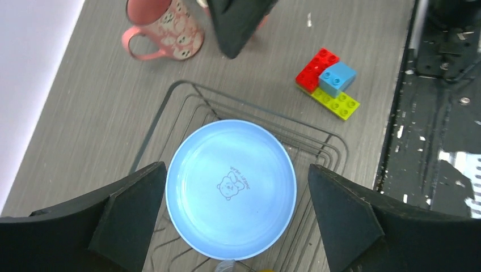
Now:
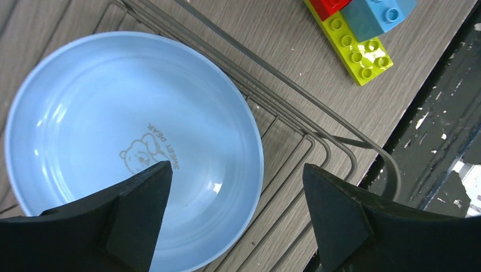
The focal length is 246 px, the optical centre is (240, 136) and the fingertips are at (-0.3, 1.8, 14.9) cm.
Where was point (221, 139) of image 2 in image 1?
[269, 165]
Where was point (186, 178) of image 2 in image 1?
[254, 193]
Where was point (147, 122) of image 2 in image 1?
[229, 166]
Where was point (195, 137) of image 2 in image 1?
[256, 167]
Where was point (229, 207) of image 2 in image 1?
[280, 205]
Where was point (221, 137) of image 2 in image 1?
[269, 164]
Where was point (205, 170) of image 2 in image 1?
[263, 186]
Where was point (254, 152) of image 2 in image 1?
[288, 167]
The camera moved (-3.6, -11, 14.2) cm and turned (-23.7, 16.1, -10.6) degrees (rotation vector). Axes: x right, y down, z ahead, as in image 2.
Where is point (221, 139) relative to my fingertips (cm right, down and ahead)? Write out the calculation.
Match in image 1: (269, 165)
Lens distortion: small
Without the rotation = (269, 165) rotated by (23.7, -16.1, 10.6) degrees = (202, 59)
Parallax in y = 59 − 139 = -80 px
Pixels from centre = 59 − 136 = -77 px
Depth = (focal length × move down − pixels from centre × move ahead) / parallax = (246 × (-11) − (-77) × 14.2) / (-80) = (-2706 − (-1093.4)) / (-80) = -1612.6 / (-80) = 20.2 cm
Right of the camera = (x − centre x) × depth / focal length = (221 − 240) × 20.2 / 246 = -1.6 cm
Down from the camera = (y − centre y) × depth / focal length = (139 − 136) × 20.2 / 246 = 0.2 cm
From the fingertips = (right, down, depth) − fingertips = (-1.6, 0.2, 20.2) − (-0.3, 1.8, 14.9) = (-1.3, -1.6, 5.3) cm
Would the fingertips close on that exact spot? no
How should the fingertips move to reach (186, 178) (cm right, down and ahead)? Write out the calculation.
Match in image 1: (254, 193)
Lens distortion: small
Without the rotation = (254, 193) rotated by (23.7, -16.1, 10.6) degrees = (182, 85)
Parallax in y = 85 − 178 = -93 px
Pixels from centre = 85 − 136 = -51 px
Depth = (focal length × move down − pixels from centre × move ahead) / parallax = (246 × (-11) − (-51) × 14.2) / (-93) = (-2706 − (-724.2)) / (-93) = -1981.8 / (-93) = 21.3 cm
Right of the camera = (x − centre x) × depth / focal length = (186 − 240) × 21.3 / 246 = -4.7 cm
Down from the camera = (y − centre y) × depth / focal length = (178 − 136) × 21.3 / 246 = 3.6 cm
From the fingertips = (right, down, depth) − fingertips = (-4.7, 3.6, 21.3) − (-0.3, 1.8, 14.9) = (-4.4, 1.8, 6.4) cm
Would the fingertips close on that exact spot? no
